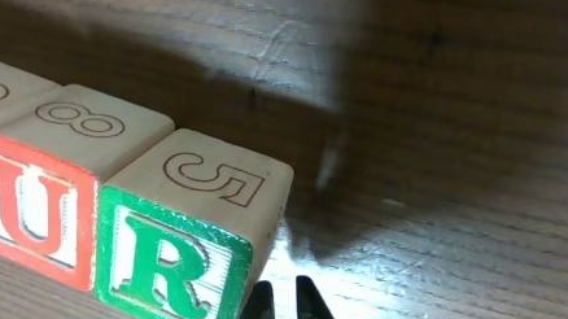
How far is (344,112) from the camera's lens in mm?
88

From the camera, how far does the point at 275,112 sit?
9.2 centimetres

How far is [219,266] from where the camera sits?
7.3 centimetres

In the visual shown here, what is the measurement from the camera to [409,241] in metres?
0.10

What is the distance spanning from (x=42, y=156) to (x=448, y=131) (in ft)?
0.25

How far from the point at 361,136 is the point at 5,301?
0.464ft

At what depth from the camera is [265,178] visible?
0.287 ft

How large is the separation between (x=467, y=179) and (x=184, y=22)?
68mm

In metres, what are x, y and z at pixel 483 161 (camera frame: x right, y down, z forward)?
(0.040, 0.000, 0.085)

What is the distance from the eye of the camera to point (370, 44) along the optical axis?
0.08m

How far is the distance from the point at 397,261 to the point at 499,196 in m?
0.03

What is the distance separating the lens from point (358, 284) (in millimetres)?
105

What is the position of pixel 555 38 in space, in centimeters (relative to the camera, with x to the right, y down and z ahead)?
(4.7, -2.1, 7.4)

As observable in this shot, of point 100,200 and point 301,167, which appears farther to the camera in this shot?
point 301,167

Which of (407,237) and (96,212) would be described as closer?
(96,212)

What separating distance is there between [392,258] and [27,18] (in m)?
0.10

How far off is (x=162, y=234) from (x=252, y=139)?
32 millimetres

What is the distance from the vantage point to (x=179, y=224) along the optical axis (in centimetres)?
7.2

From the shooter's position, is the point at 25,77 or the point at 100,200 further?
the point at 25,77

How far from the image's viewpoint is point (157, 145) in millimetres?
88

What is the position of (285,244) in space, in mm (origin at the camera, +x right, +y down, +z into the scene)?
(0, 21, 105)
